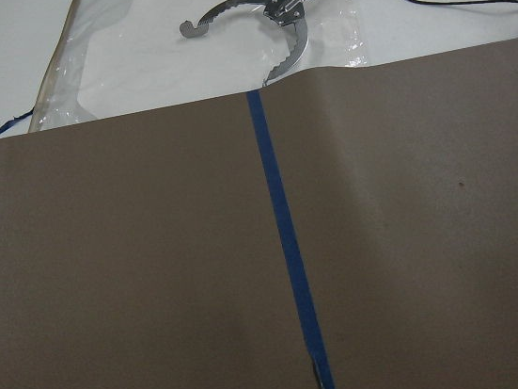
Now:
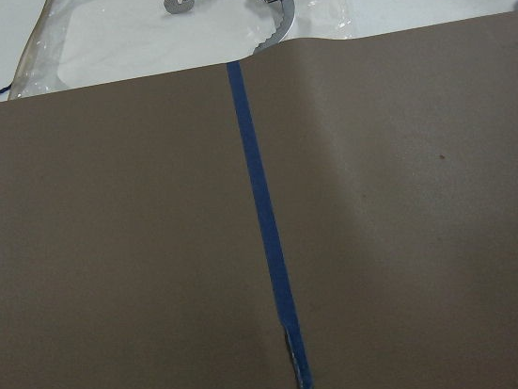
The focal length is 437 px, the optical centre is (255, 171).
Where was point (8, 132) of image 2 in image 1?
[37, 163]
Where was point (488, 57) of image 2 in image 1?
[503, 84]
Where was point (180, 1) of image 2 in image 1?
[195, 26]
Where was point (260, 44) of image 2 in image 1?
[275, 68]
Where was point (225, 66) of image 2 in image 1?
[245, 95]
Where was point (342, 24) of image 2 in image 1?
[355, 46]
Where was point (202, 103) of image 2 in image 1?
[224, 132]
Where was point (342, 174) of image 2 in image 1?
[363, 203]
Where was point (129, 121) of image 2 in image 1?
[153, 152]
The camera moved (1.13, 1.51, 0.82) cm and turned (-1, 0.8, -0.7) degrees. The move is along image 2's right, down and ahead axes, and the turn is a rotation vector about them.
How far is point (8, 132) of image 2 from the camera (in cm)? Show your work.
In image 1: (37, 163)
Lens distortion: small
Corrected for the turn = (37, 163) rotated by (1, -0.8, 0.7) degrees = (29, 153)
Shift in x = 29 − 8 = 21 px
Pixels from centre = 29 − 255 = -226 px
Depth = (focal length × move right − pixels from centre × move ahead) / shift = (437 × 1.13 − (-226) × 0.82) / 21 = (493.81 − (-185.32)) / 21 = 679.13 / 21 = 32.3 cm
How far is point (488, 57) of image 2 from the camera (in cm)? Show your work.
In image 1: (503, 84)
Lens distortion: small
Corrected for the turn = (503, 84) rotated by (1, -0.8, 0.7) degrees = (497, 80)
Shift in y = 80 − 57 = 23 px
Pixels from centre = 80 − 171 = -91 px
Depth = (focal length × move down − pixels from centre × move ahead) / shift = (437 × 1.51 − (-91) × 0.82) / 23 = (659.87 − (-74.62)) / 23 = 734.49 / 23 = 31.9 cm
